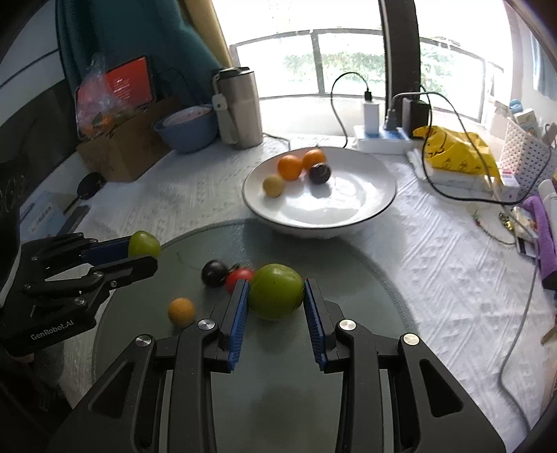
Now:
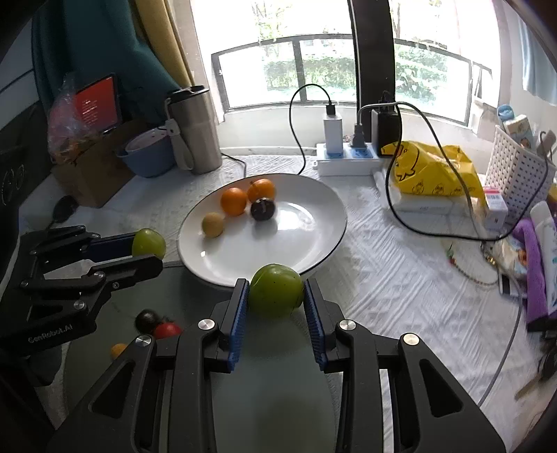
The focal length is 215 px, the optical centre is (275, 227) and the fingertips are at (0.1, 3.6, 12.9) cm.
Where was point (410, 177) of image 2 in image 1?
[440, 154]
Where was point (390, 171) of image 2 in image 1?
[423, 149]
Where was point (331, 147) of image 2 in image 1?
[369, 128]
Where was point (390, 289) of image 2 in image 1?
[434, 240]
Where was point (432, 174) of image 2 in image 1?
[458, 152]
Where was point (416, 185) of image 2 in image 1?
[445, 161]
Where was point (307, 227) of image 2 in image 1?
[359, 189]
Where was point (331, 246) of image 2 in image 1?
[383, 204]
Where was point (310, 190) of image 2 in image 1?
[359, 160]
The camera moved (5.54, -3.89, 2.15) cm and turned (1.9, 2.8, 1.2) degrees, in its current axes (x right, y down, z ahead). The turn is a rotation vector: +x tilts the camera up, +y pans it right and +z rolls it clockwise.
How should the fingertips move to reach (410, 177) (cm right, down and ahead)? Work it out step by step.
Same point in image 1: (440, 154)
Lens distortion: too large to triangulate
Estimated depth ≈ 20.5 cm
Right of the camera ≈ 15.4 cm
Down from the camera ≈ -5.8 cm
From the fingertips = (right, down, depth) − fingertips = (15.4, -5.8, 20.5) − (0.1, 3.6, 12.9) = (15.3, -9.4, 7.6) cm
Would closing now pinch that exact spot? no
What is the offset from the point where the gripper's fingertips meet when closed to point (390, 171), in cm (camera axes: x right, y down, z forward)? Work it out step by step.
Same point in image 1: (423, 149)
Lens distortion: too large to triangulate
Estimated depth ≈ 25.4 cm
Right of the camera ≈ 15.6 cm
Down from the camera ≈ -7.5 cm
From the fingertips = (right, down, depth) − fingertips = (15.6, -7.5, 25.4) − (0.1, 3.6, 12.9) = (15.5, -11.1, 12.5) cm
Would closing now pinch that exact spot? no
